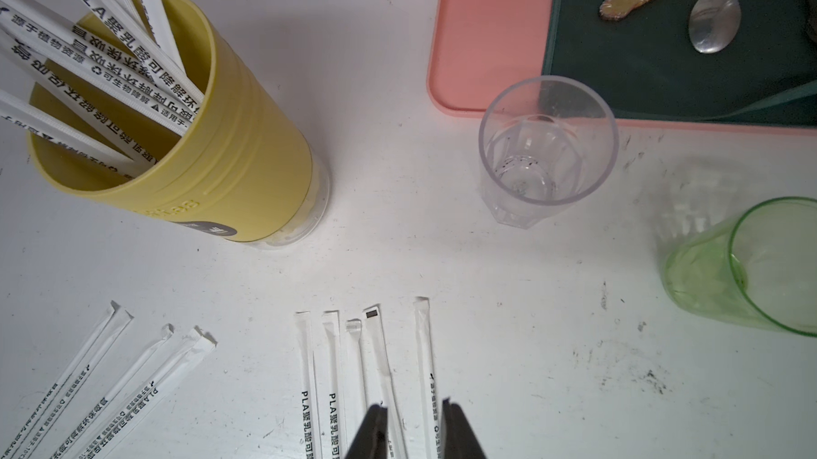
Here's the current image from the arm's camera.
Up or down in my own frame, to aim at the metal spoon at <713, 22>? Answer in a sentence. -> In the camera picture, the vertical way to aim at the metal spoon at <713, 22> is up.
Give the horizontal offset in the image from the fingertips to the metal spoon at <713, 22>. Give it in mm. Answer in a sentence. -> The side-to-side move that centers the gripper on the metal spoon at <713, 22> is 268 mm to the right.
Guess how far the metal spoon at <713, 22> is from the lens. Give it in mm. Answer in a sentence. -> The camera is separated from the metal spoon at <713, 22> by 272 mm.
